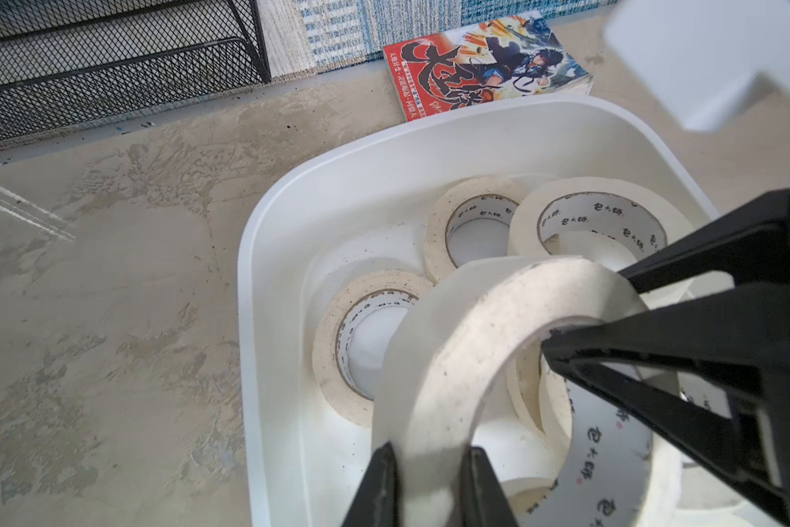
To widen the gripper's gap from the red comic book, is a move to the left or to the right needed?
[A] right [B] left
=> [B] left
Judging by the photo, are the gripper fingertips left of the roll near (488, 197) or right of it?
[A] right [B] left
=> [B] left
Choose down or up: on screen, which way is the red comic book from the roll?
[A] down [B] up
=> [B] up
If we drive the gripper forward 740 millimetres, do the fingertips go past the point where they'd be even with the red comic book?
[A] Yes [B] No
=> [A] Yes
